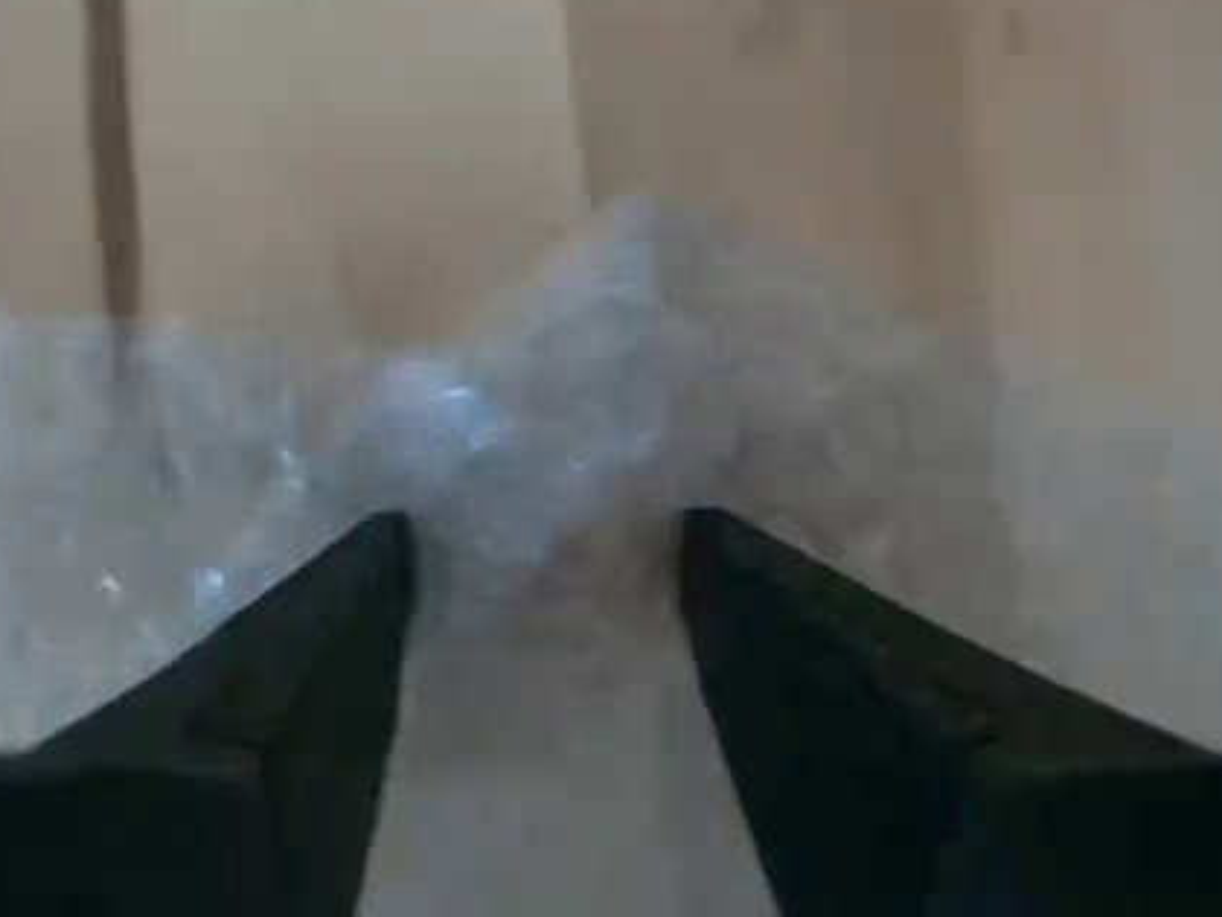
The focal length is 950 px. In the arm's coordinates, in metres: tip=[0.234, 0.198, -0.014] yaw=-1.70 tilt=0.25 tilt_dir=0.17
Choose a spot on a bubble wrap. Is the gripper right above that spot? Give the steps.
Bubble wrap: at (504, 423)
Going straight down, the gripper lands at: (564, 557)
Error right in the picture: about -0.006 m
Error up in the picture: about 0.016 m
Picture right, in the arm's axes = (cos(yaw), sin(yaw)) = (cos(-1.70), sin(-1.70)) = (-0.129, -0.992)
Picture up, in the arm's axes = (-sin(yaw), cos(yaw)) = (0.992, -0.129)
Move = error right * picture right + error up * picture up = -0.006 * (-0.129, -0.992) + 0.016 * (0.992, -0.129) = (0.017, 0.004) m
Goal = tip + move = (0.234, 0.198) + (0.017, 0.004) = (0.251, 0.202) m
Length of the move = sqrt(0.017^2 + 0.004^2) = 0.017 m
Lined up (within 0.02 m)? 0.017 < 0.02, so yes
